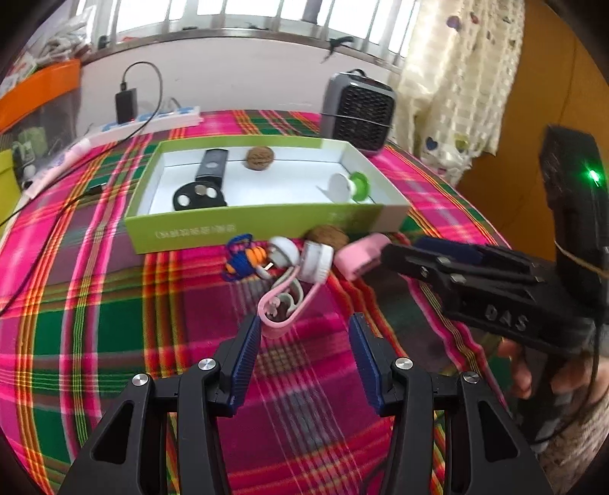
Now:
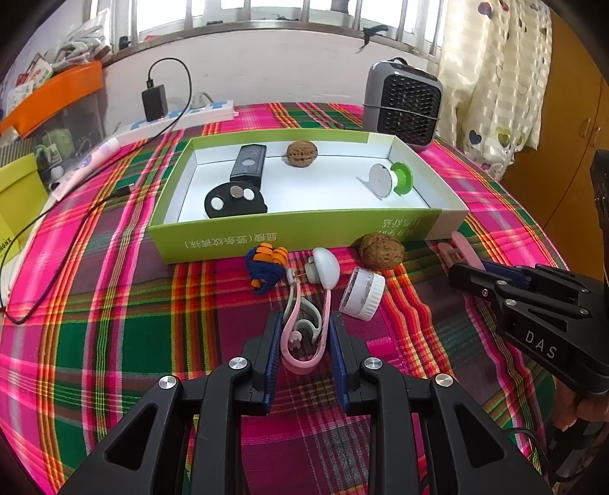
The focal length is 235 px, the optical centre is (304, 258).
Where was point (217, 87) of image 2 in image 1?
[186, 92]
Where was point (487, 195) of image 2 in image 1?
[436, 196]
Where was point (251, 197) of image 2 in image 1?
[213, 195]
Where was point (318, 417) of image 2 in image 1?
[276, 383]
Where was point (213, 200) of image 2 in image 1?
[180, 197]
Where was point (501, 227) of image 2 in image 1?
[448, 223]
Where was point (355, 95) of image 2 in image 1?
[315, 104]
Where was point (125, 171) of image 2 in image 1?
[97, 172]
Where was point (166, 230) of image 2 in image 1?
[139, 221]
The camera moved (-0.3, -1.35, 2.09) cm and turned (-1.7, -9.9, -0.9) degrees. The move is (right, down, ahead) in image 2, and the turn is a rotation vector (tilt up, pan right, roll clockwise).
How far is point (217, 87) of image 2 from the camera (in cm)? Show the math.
Match in image 1: (186, 92)
Lens distortion: too large to triangulate
Depth: about 41.8 cm
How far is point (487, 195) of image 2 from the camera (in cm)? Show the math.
Match in image 1: (436, 196)
Lens distortion: too large to triangulate
Depth: about 25.7 cm
